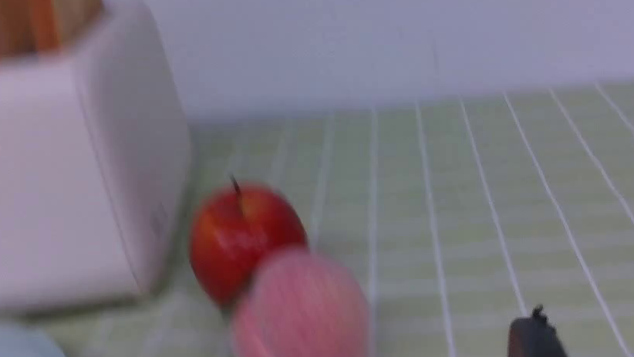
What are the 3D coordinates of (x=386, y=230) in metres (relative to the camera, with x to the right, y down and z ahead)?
(0.053, 0.040, 0.529)

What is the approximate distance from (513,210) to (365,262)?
4.76 inches

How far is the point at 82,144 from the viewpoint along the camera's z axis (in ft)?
1.432

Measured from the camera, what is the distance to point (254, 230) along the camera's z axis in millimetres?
429

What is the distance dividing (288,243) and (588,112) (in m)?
0.380

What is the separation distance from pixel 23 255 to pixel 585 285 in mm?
360

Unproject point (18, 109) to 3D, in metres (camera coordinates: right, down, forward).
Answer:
(-0.179, -0.041, 0.430)

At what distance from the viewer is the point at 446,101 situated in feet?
2.516

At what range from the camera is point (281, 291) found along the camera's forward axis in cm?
35.4

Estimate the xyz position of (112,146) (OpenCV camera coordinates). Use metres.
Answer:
(-0.128, -0.020, 0.446)

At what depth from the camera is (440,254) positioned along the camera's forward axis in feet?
1.598

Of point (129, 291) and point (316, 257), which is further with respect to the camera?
point (129, 291)

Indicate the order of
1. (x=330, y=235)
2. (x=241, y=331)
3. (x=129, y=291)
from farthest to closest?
1. (x=330, y=235)
2. (x=129, y=291)
3. (x=241, y=331)

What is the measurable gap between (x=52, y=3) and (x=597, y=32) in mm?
547

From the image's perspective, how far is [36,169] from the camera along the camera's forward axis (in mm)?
443

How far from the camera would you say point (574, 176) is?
1.809 ft

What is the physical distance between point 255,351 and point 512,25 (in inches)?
20.37

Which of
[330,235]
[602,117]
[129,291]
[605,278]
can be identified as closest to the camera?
[605,278]

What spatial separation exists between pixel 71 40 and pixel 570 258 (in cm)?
35.7

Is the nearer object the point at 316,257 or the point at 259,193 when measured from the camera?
the point at 316,257

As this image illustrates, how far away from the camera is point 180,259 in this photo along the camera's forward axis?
544mm

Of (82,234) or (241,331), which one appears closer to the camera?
(241,331)

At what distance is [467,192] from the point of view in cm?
56.0
